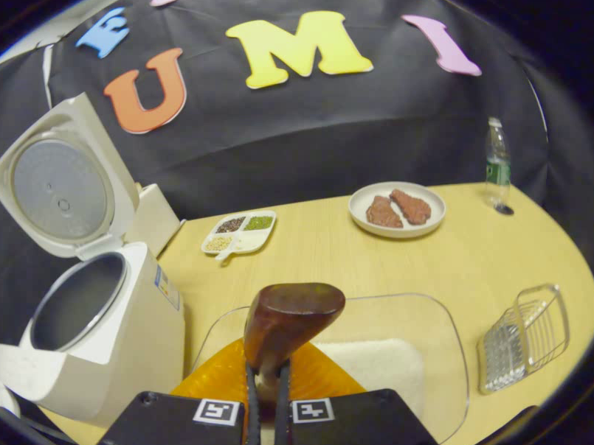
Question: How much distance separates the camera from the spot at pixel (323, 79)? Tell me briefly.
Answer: In this image, the depth of the spot at pixel (323, 79) is roughly 55.3 cm.

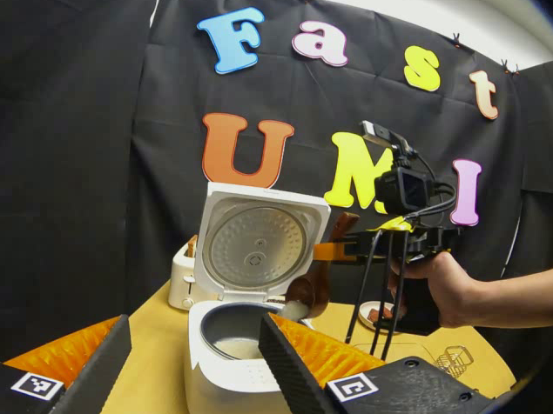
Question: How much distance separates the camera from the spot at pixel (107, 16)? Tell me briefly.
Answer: In this image, the depth of the spot at pixel (107, 16) is roughly 55.9 cm.

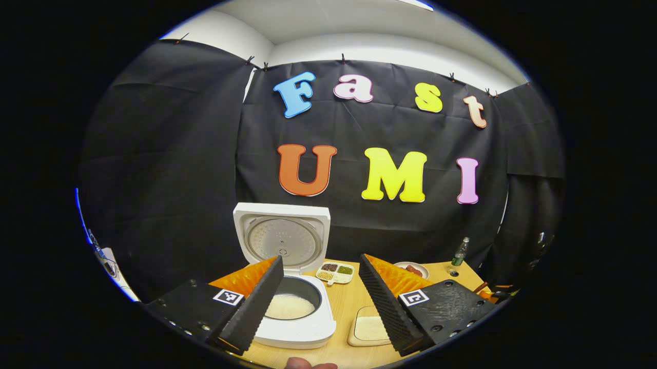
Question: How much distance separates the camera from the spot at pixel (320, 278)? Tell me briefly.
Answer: In this image, the depth of the spot at pixel (320, 278) is roughly 54.7 cm.

